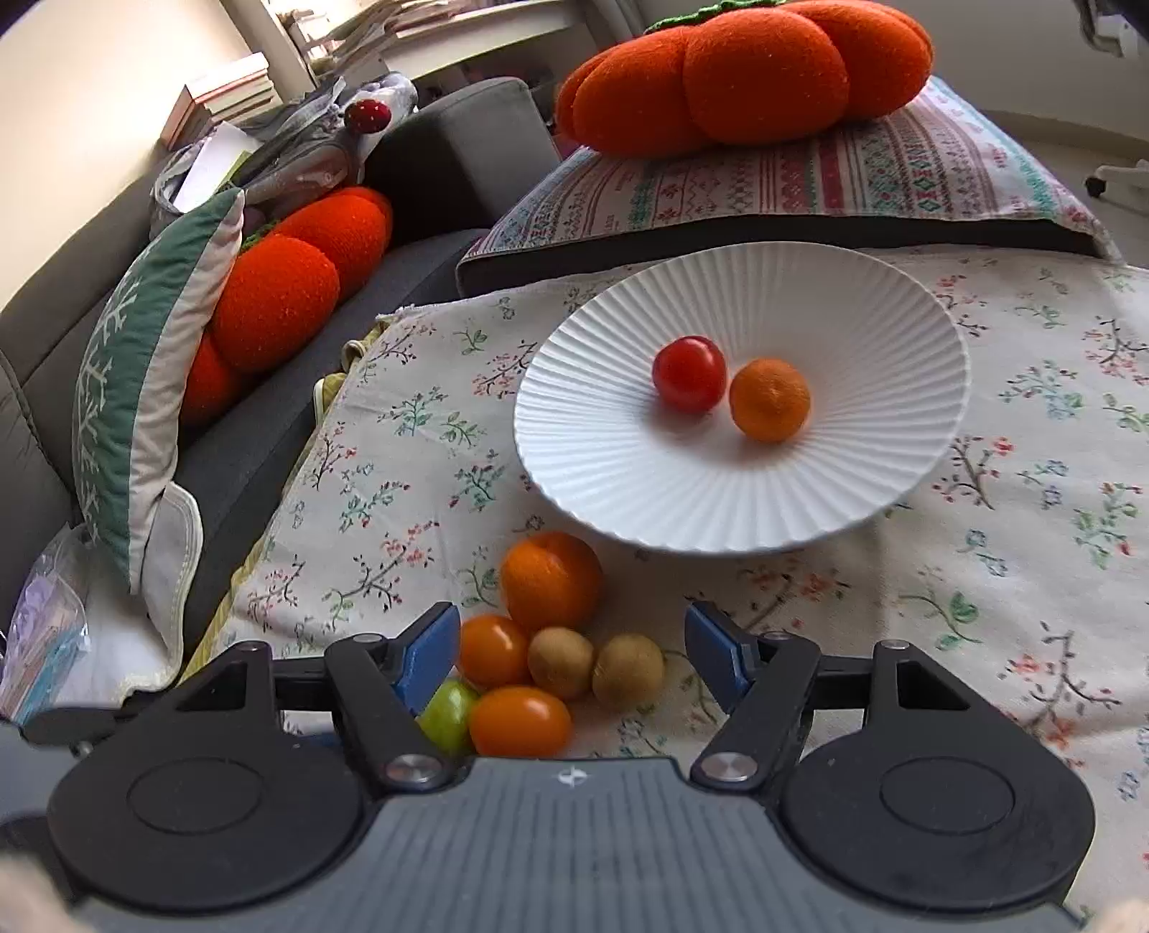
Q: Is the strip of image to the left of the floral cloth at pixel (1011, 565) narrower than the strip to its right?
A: no
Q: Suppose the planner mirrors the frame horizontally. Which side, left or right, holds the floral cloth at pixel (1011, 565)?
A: left
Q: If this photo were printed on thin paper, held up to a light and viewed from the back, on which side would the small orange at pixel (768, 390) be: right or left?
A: left
